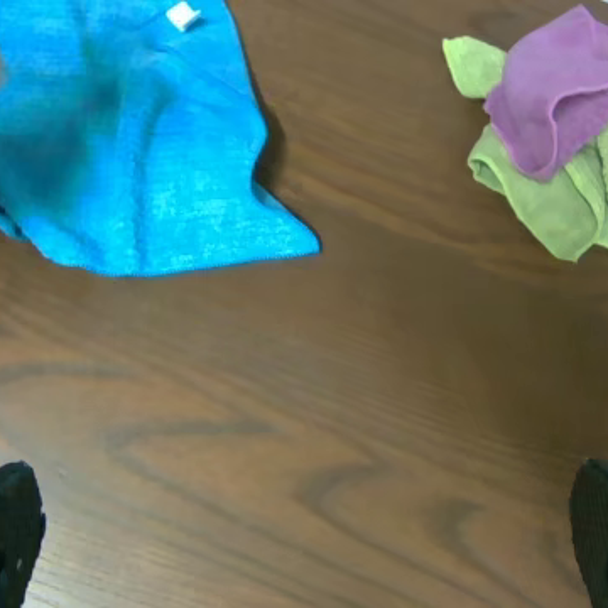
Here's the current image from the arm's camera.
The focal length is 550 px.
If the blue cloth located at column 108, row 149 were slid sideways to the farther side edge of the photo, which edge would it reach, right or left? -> Right
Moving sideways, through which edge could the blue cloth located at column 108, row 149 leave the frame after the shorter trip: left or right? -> Left
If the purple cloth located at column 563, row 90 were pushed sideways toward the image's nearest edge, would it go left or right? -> Right
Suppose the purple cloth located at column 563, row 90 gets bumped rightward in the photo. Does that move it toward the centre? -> No
